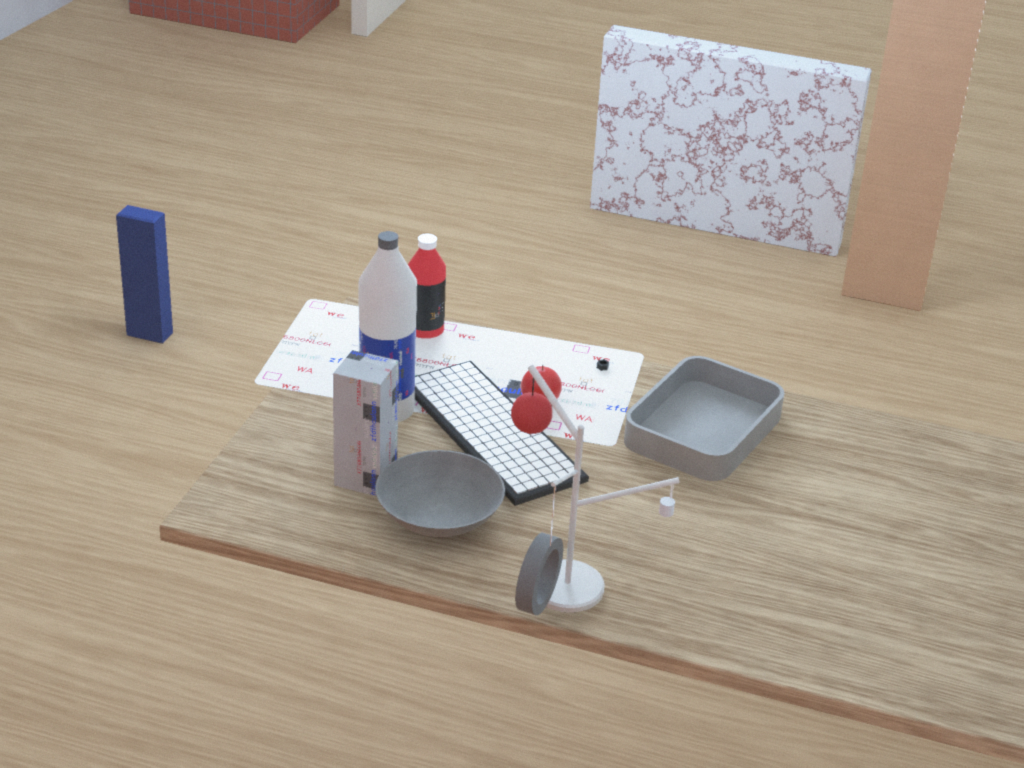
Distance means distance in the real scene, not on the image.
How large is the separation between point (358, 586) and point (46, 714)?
1060mm

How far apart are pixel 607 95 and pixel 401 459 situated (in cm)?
240.4

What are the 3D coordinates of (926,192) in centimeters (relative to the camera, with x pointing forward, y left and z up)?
(437.2, -104.9, 48.5)

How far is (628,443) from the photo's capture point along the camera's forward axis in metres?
2.682

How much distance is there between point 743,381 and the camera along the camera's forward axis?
2803 mm

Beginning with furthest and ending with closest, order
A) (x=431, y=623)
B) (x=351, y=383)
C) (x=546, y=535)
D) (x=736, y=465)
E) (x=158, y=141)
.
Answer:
(x=158, y=141) > (x=431, y=623) > (x=736, y=465) > (x=351, y=383) > (x=546, y=535)

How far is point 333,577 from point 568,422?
421 millimetres

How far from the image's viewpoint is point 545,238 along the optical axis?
4.787 meters

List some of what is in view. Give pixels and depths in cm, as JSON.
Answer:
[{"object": "keyboard", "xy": [493, 431], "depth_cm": 268.0}, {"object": "ball", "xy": [531, 413], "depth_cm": 230.5}]

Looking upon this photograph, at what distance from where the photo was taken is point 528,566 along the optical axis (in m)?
2.241

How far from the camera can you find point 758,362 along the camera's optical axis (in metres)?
4.309

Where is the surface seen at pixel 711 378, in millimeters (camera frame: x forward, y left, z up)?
(2836, -327, 9)

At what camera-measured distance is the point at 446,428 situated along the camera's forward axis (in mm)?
2689

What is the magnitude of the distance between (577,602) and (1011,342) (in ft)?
8.006

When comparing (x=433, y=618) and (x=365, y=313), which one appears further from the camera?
(x=433, y=618)

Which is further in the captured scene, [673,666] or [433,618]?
[433,618]

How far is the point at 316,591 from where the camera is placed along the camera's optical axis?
11.517 feet

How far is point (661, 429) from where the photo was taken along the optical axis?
8.956ft
